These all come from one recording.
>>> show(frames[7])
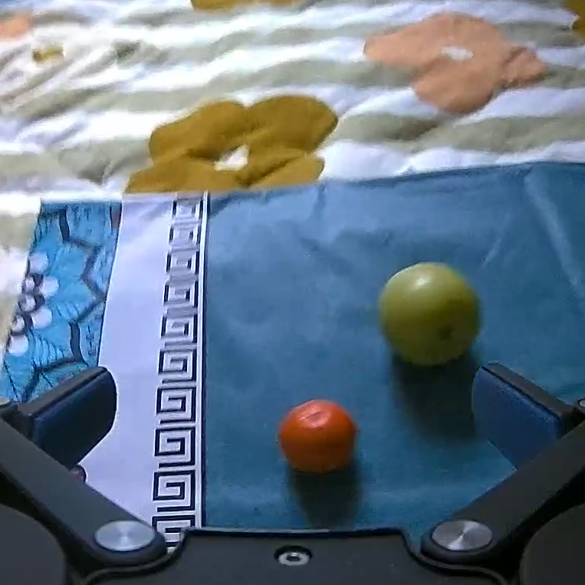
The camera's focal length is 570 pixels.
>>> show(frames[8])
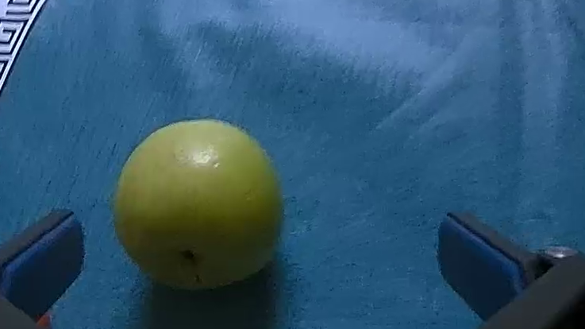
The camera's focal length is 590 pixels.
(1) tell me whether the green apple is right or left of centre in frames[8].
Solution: Left
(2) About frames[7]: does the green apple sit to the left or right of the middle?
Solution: Right
